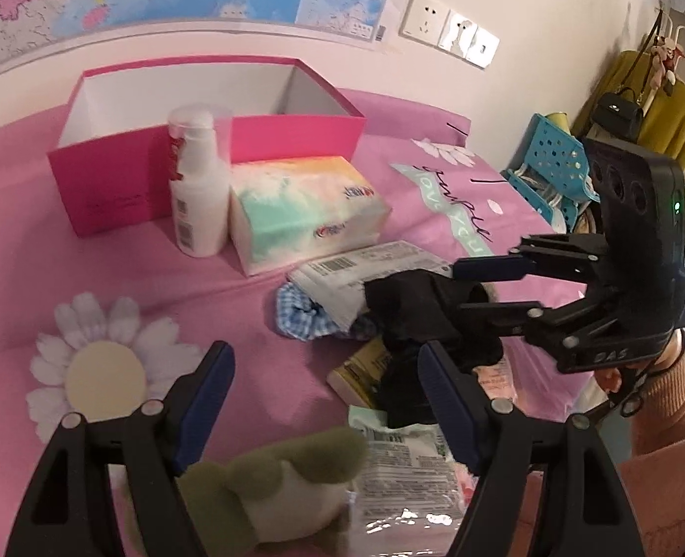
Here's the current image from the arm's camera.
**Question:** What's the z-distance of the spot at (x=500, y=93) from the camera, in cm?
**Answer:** 56 cm

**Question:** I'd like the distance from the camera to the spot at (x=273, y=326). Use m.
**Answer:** 0.21 m

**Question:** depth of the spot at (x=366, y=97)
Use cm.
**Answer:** 44 cm

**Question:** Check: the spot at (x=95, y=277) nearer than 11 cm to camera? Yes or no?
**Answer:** no

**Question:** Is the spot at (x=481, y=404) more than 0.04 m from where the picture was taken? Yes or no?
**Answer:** yes

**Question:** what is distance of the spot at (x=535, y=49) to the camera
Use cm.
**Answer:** 47 cm

